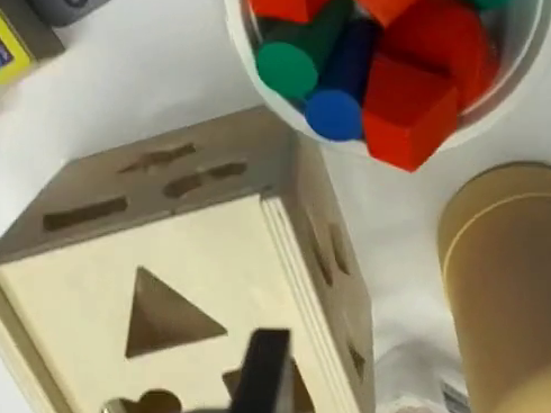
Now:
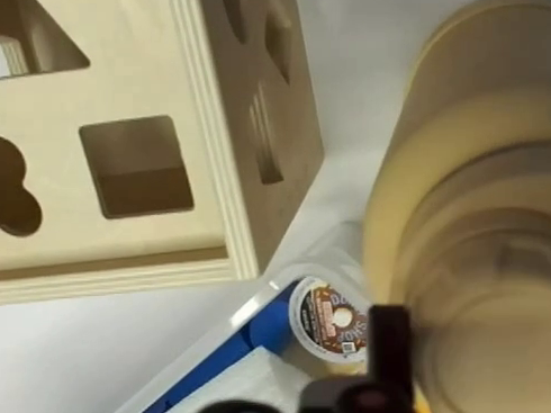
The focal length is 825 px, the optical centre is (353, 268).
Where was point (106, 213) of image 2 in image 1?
out of view
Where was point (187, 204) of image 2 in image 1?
[310, 412]
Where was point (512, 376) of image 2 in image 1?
out of view
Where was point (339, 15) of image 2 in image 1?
[371, 200]
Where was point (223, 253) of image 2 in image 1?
out of view
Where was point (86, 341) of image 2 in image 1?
out of view
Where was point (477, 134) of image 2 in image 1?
out of view
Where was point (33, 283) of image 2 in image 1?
out of view
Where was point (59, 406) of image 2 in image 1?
out of view
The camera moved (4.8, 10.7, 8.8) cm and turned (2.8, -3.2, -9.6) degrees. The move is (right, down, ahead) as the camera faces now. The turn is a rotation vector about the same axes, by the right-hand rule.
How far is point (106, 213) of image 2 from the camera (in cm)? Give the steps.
Match in image 1: out of view, so can't triangulate
Depth by eye ≈ 30.5 cm
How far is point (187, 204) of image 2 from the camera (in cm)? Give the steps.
Match in image 1: (310, 412)
Lens distortion: small
With the camera's turn undone = (310, 412) rotated by (-2.8, 3.2, 9.6) degrees = (329, 448)
Shift in y = 448 - 204 = 244 px
Pixels from centre = 448 - 268 = 180 px
Depth = (focal length · move down - pixels from centre · move ahead) / shift = (825 · 10.7 - 180 · 8.8) / 244 = (8827.5 - 1584) / 244 = 7243.5 / 244 = 29.7 cm
